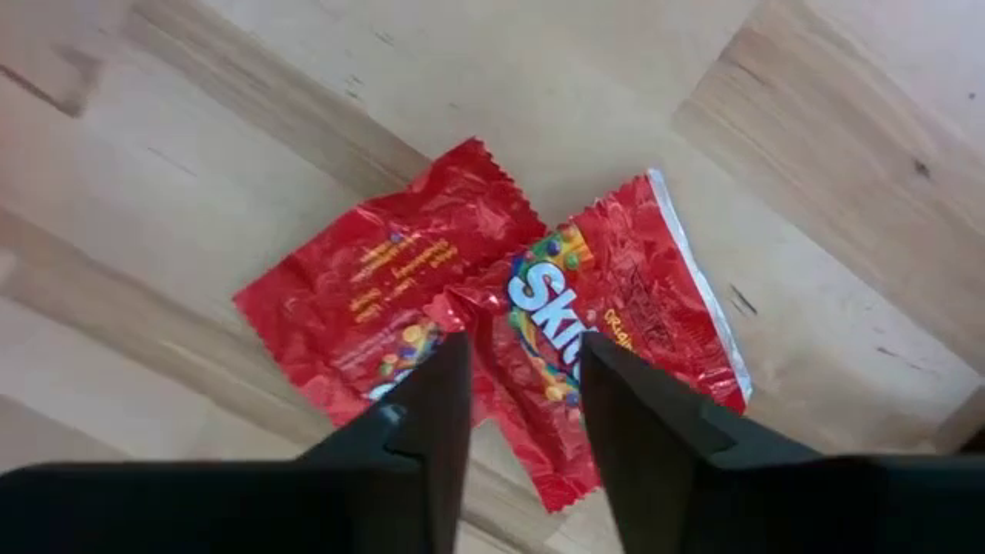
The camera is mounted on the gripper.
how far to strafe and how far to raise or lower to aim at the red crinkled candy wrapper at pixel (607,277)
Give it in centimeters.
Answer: right 2.1, up 0.6
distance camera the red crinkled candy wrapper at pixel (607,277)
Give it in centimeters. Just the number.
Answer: 14.0
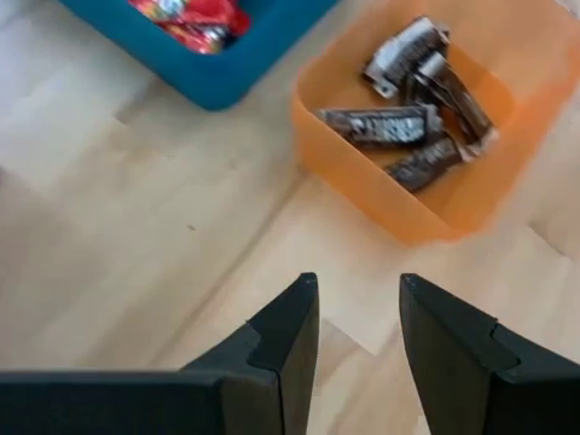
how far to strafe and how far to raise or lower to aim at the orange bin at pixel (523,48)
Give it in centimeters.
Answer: right 13.7, up 7.7
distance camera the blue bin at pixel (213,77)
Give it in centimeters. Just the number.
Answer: 21.5
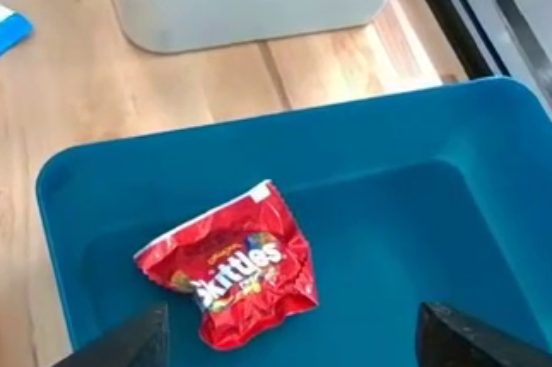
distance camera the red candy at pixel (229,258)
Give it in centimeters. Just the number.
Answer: 27.2
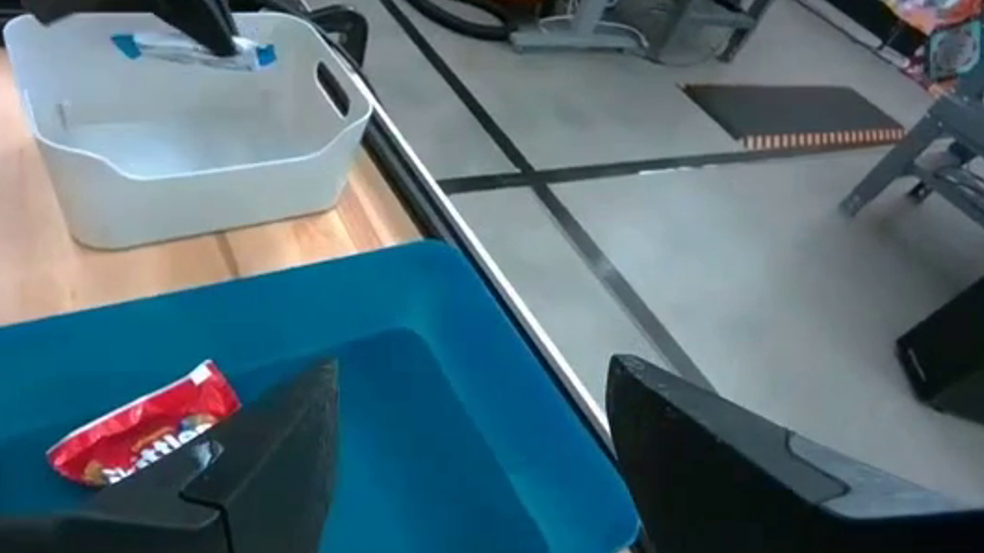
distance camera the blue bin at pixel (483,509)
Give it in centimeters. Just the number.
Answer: 31.6
